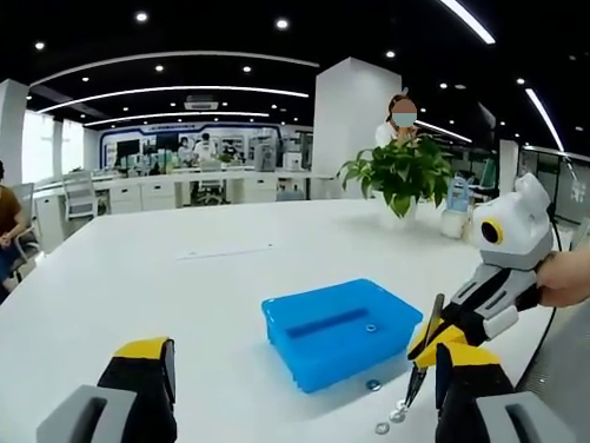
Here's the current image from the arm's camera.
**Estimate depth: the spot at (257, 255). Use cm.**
56.7 centimeters

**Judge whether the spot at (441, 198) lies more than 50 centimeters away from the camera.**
yes

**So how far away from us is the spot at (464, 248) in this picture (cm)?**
63.3 centimeters

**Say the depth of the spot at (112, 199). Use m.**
2.091 meters

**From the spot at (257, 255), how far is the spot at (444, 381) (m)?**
0.517 meters

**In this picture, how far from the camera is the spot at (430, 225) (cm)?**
87.9 centimeters

